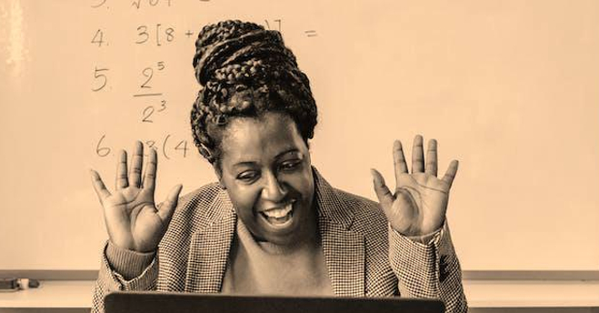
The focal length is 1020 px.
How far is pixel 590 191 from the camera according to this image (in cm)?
264

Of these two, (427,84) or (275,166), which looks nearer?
(275,166)

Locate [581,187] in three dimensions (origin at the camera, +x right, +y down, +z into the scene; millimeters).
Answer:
(712, 80, 2641)

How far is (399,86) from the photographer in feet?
8.57

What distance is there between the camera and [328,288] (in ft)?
5.95

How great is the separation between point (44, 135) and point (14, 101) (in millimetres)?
114

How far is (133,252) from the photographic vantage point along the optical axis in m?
1.60

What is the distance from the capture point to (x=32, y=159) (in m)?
2.58

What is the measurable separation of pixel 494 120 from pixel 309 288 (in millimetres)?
988

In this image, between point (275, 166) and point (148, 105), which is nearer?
point (275, 166)

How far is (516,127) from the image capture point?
8.62 feet

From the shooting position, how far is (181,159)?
8.50ft

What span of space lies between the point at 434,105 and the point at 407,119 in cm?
8

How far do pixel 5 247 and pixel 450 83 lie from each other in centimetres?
121

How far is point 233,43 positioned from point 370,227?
409 mm

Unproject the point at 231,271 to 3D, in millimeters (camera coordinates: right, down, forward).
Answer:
(-124, 209, 1850)

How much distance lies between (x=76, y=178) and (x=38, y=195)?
11 cm

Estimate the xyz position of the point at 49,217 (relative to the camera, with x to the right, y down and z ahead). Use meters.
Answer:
(-0.64, 0.15, 2.58)

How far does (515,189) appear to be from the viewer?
2.63 metres

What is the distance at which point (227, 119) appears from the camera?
1751 mm
